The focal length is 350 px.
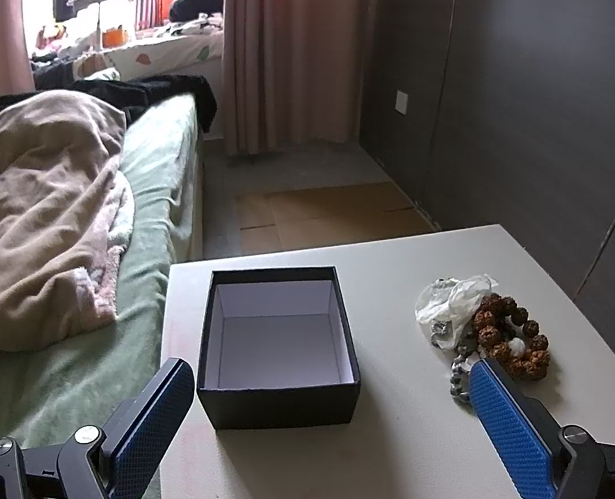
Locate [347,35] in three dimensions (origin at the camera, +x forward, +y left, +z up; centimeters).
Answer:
(136.0, -16.6, 97.1)

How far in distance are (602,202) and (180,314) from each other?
0.777 m

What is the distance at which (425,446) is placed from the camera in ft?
0.708

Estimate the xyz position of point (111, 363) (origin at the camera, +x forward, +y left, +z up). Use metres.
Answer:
(0.271, 0.181, -0.102)

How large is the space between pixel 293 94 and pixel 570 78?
1227mm

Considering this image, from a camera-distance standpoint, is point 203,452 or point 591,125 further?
point 591,125

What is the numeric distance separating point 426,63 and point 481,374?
1.271 metres

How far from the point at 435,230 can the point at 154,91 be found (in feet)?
3.593

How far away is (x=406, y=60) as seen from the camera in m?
1.199

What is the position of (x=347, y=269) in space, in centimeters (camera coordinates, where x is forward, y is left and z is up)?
(37.5, -4.3, -2.1)

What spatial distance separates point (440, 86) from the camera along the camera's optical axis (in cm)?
103.6

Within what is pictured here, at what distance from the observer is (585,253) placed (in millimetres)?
584

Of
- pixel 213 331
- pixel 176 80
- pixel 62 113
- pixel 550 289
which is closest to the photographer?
pixel 213 331

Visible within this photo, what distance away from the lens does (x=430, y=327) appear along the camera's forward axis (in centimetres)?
30.1

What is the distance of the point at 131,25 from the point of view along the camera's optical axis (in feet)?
5.594

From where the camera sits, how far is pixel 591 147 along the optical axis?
528 millimetres

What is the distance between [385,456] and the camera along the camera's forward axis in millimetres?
211

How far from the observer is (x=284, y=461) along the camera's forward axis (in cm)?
20.9

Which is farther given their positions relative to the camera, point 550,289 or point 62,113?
point 62,113

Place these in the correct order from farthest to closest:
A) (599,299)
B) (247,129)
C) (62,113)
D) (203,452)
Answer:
(247,129) → (599,299) → (62,113) → (203,452)

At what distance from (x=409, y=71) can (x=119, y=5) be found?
183.8 centimetres

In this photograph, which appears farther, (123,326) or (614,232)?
(614,232)

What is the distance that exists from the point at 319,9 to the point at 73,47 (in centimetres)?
147.8
